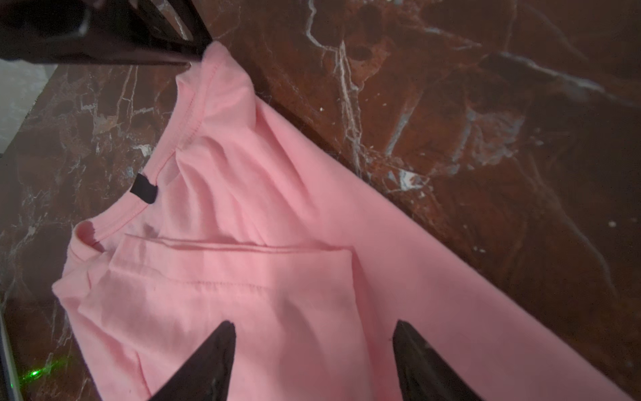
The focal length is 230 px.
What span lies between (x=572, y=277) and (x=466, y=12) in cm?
12.8

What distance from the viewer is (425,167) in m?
0.12

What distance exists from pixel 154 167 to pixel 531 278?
0.766 feet

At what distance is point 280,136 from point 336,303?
94 millimetres

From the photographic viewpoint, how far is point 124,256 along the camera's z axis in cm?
15.9

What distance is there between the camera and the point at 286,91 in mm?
151

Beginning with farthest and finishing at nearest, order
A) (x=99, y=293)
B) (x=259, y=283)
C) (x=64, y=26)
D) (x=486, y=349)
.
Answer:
(x=99, y=293), (x=259, y=283), (x=486, y=349), (x=64, y=26)

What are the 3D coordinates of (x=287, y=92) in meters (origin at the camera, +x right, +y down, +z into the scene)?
(-0.022, -0.067, 0.151)

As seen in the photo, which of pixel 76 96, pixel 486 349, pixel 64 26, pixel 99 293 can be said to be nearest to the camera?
pixel 64 26

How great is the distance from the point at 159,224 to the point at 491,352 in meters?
0.20

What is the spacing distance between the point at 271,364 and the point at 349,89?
0.15 metres

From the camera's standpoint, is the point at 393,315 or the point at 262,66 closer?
the point at 393,315

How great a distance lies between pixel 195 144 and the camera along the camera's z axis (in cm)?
15.0

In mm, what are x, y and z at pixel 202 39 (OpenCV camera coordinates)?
(-75, -94, 141)

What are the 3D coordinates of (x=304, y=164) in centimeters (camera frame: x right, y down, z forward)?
(-1.0, -1.9, 13.0)

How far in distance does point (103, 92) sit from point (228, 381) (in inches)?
10.92

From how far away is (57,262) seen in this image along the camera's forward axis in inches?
7.96

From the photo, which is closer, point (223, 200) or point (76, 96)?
point (223, 200)

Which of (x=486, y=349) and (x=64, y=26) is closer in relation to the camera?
(x=64, y=26)

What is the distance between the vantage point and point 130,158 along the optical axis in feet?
0.62

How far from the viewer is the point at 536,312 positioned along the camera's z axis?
9.7cm

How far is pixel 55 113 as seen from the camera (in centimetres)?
24.0

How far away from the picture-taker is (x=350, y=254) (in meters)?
0.12
